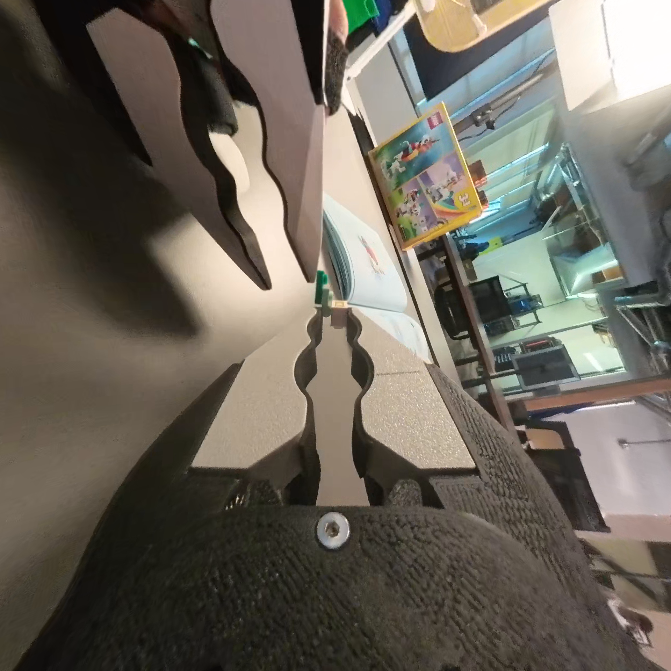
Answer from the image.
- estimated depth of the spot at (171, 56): 9.2 centimeters.
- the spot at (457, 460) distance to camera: 6.6 centimeters.
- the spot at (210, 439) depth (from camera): 7.1 centimeters.
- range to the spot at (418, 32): 148.2 centimeters.
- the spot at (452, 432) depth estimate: 7.2 centimeters.
